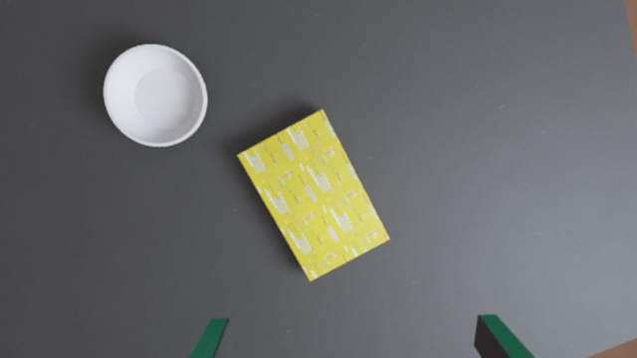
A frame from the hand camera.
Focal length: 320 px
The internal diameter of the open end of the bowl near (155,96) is 10 cm.
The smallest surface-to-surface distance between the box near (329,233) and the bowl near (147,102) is 5 cm.
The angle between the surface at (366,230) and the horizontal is 0°.
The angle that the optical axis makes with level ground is 81°.
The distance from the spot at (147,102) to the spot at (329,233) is 25 cm.
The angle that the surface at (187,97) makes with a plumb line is 90°.
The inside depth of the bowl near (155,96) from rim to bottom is 2 cm.
